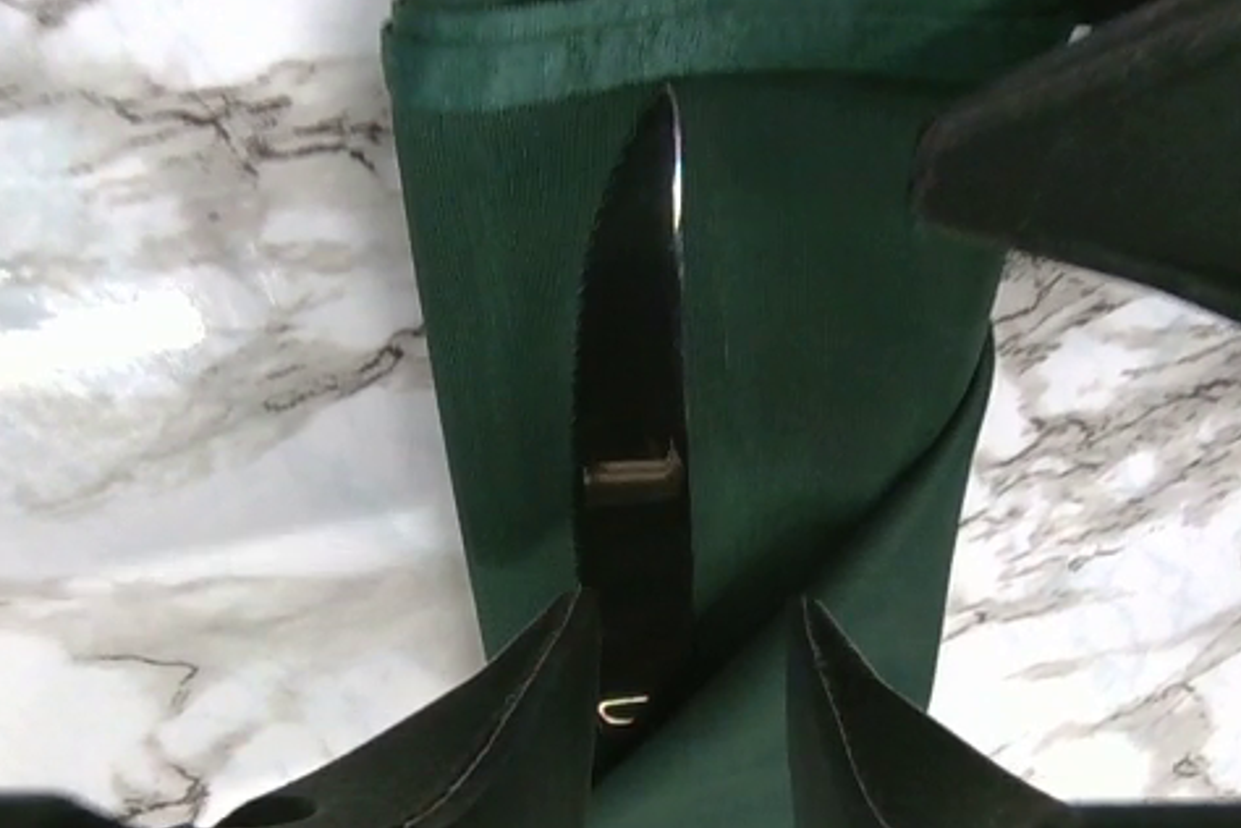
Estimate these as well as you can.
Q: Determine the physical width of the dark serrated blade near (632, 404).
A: 0.7 inches
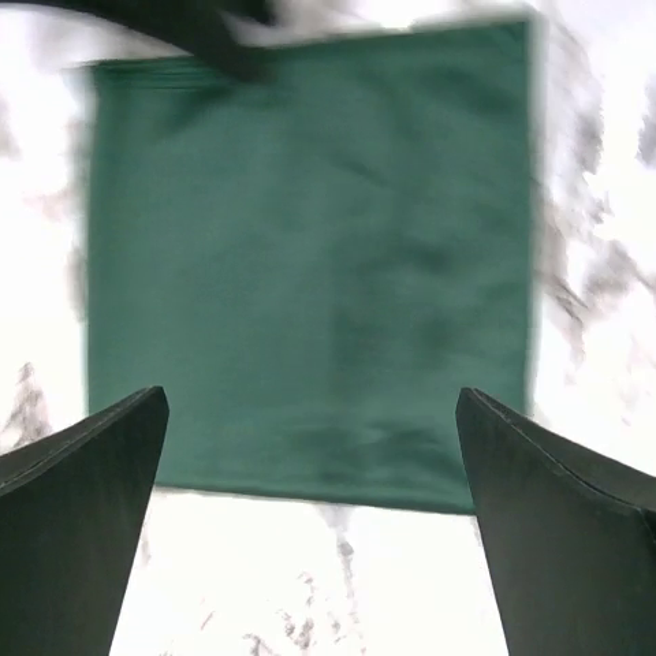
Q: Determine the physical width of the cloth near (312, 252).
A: 9.6 inches
